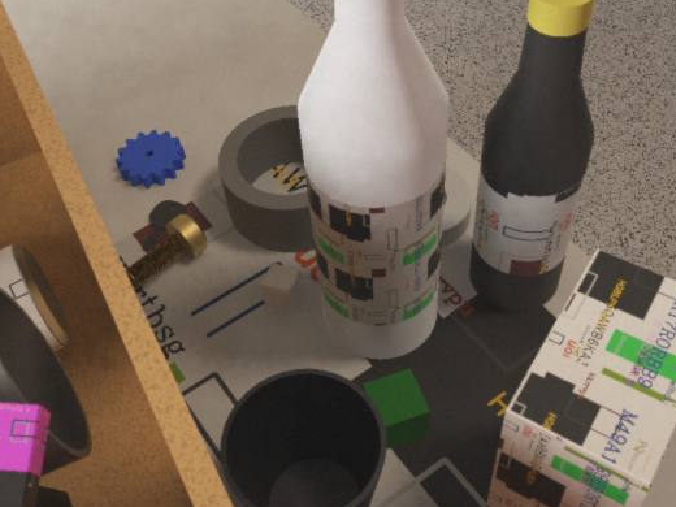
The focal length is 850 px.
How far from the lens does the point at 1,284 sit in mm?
454

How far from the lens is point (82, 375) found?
55.1 centimetres

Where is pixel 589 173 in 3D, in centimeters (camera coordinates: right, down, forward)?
(45.3, -14.5, 153.7)

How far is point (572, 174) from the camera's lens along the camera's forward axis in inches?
18.36

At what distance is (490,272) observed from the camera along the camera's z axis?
0.545 metres

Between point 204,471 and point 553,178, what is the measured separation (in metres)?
0.270

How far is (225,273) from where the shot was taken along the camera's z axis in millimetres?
598

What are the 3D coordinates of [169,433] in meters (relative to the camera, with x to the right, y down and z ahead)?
(-0.056, 0.060, 0.285)

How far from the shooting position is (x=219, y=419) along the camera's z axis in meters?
0.529

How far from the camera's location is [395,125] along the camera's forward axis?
0.395 metres

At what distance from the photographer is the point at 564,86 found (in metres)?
0.430

